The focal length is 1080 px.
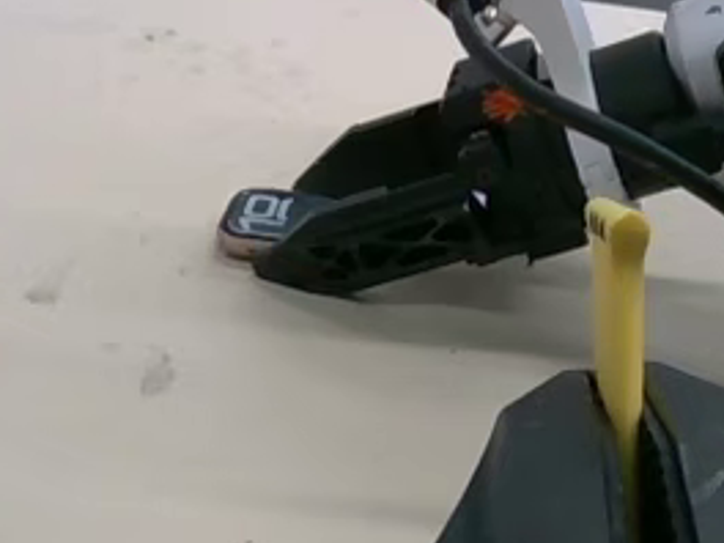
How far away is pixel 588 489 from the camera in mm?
72

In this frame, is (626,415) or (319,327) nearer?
(626,415)

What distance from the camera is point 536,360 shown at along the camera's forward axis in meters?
0.320

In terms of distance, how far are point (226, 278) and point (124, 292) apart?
3.1 cm

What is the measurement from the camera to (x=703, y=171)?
295mm

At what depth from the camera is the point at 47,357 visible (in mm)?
315

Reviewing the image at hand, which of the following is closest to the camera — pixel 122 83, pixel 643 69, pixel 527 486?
pixel 527 486

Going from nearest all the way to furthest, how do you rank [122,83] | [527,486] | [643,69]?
[527,486] → [643,69] → [122,83]

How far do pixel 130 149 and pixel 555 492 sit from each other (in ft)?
1.224

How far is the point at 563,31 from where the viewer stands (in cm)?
30.6

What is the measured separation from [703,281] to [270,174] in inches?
6.51

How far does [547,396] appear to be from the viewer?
83mm

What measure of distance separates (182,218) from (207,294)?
4.8 cm

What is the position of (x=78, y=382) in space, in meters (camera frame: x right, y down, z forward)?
(-0.075, 0.030, 0.306)

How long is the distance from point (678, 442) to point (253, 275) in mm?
286

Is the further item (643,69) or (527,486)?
(643,69)

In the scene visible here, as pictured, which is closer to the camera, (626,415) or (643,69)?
(626,415)

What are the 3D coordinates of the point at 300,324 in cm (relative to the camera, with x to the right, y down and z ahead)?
(-1.8, 1.6, 33.2)

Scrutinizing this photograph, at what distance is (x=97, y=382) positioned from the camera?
307mm

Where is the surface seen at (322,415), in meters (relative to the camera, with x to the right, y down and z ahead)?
(-0.010, 0.039, 0.298)

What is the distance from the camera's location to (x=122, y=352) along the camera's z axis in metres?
0.319

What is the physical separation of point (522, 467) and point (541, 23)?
0.818 feet

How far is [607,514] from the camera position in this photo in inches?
2.75
